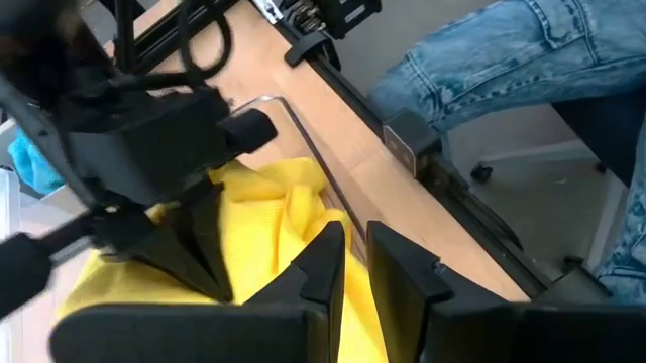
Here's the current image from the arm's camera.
| greater camera distance (the spot at pixel x=625, y=284, the spot at pixel x=35, y=77) | The spot at pixel x=625, y=284. |
| depth of the spot at pixel x=282, y=78 | 418 millimetres. |
| camera range to the spot at pixel x=394, y=100 | 537 millimetres. |
| camera range to the spot at pixel x=183, y=246 | 202 millimetres. |
| camera-nearest of the spot at pixel x=384, y=294 and the spot at pixel x=451, y=171 | The spot at pixel x=384, y=294. |
